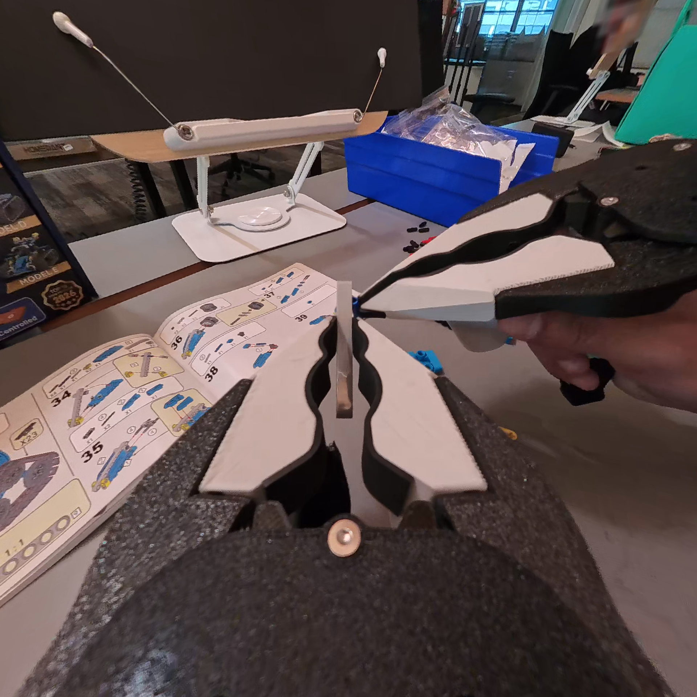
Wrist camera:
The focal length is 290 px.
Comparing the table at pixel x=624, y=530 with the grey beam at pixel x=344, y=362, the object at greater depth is the table.
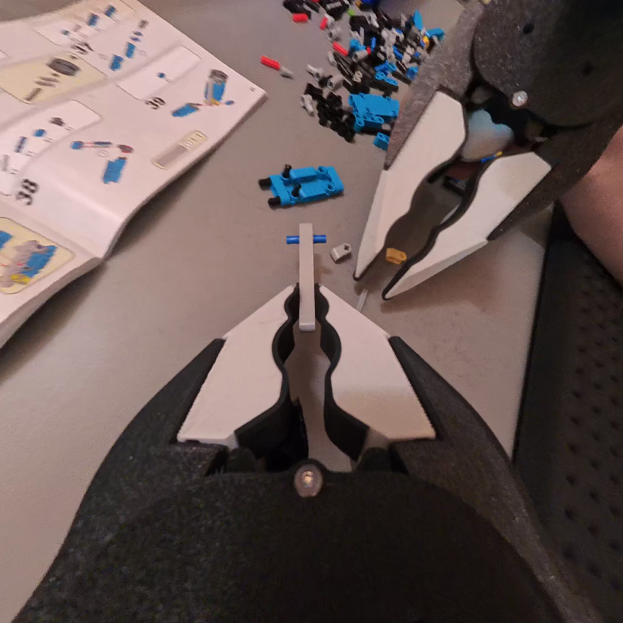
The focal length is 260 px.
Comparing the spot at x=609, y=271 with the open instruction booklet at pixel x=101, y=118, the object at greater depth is the spot at x=609, y=271.
